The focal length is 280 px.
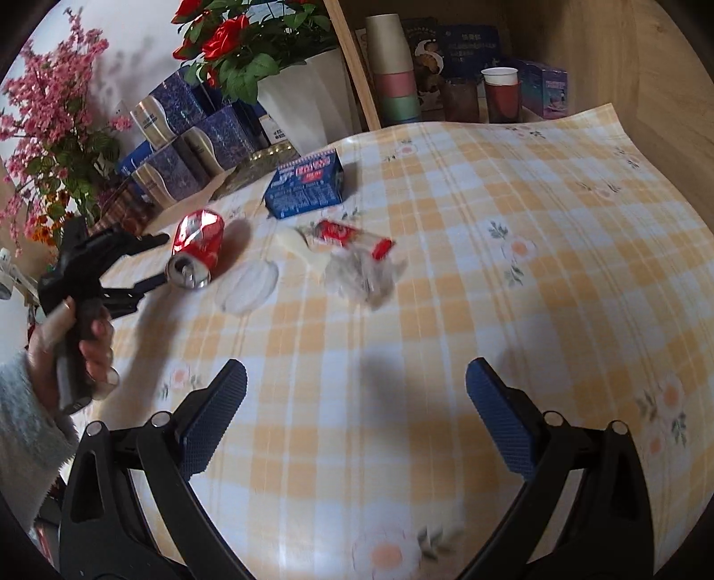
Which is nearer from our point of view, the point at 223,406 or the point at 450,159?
the point at 223,406

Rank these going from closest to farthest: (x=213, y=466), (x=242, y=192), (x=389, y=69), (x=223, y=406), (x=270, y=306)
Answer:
(x=223, y=406) < (x=213, y=466) < (x=270, y=306) < (x=389, y=69) < (x=242, y=192)

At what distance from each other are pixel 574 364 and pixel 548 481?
0.414ft

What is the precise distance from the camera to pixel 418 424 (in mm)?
140

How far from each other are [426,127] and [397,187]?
0.16 m

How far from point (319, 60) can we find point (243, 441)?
46.0 centimetres

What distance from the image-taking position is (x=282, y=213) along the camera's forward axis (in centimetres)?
30.8

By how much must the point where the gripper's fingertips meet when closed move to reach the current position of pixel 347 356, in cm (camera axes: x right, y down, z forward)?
(-0.8, 1.1, 5.2)

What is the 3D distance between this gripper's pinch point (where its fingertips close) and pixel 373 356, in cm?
4.8

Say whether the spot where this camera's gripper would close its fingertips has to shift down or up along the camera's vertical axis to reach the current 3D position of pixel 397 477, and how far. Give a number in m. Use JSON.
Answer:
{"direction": "down", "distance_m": 0.069}

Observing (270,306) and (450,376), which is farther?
(270,306)

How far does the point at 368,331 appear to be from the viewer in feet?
0.62

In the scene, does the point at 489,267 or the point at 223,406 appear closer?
the point at 223,406

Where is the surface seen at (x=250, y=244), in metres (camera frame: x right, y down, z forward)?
(-0.126, -0.049, 0.303)

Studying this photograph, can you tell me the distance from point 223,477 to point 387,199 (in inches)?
11.55

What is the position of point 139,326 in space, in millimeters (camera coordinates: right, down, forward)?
(-294, 55, 282)

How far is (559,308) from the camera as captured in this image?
0.15m

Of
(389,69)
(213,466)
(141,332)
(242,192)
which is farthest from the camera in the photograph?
(242,192)

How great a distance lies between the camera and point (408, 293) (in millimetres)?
198

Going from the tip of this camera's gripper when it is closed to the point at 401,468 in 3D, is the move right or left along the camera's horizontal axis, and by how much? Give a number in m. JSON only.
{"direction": "right", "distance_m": 0.023}

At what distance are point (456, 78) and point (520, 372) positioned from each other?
19.20 inches

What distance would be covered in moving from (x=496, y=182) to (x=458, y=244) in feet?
0.34

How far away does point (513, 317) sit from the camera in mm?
161

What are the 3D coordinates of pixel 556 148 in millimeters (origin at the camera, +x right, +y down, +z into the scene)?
(275, -190, 269)

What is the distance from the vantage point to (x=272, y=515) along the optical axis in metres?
0.12

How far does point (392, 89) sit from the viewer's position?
0.34 meters

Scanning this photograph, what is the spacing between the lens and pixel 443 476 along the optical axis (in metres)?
0.12
